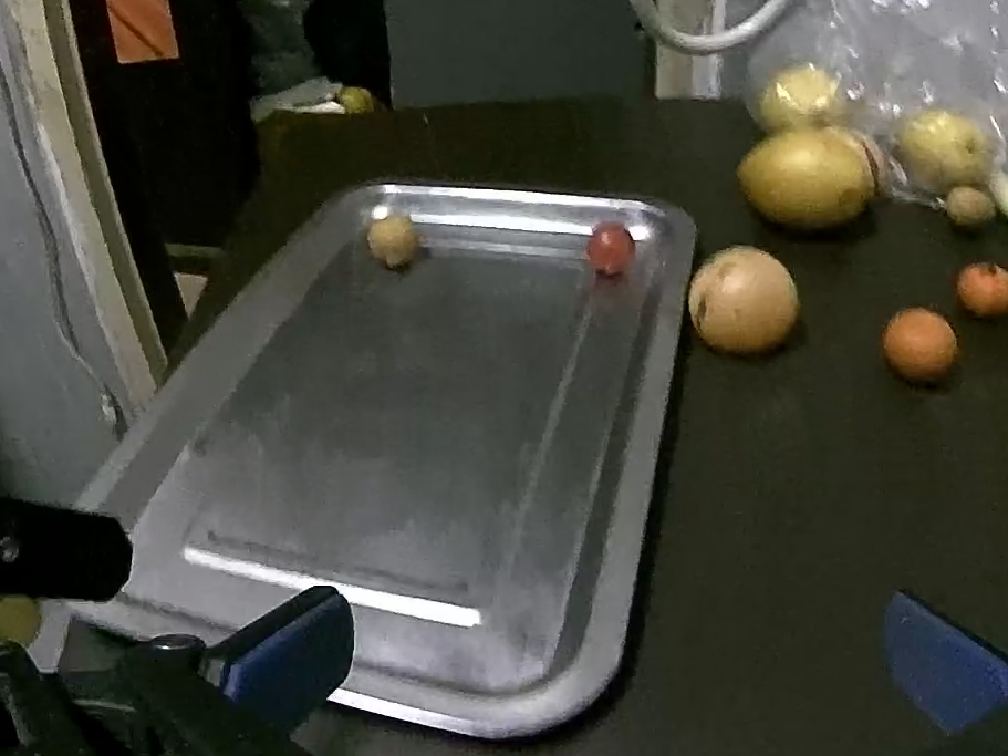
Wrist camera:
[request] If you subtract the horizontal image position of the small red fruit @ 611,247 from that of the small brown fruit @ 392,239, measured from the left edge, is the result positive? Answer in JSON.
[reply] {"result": "no"}
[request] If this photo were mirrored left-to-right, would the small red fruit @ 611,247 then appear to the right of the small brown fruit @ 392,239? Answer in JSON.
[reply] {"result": "no"}
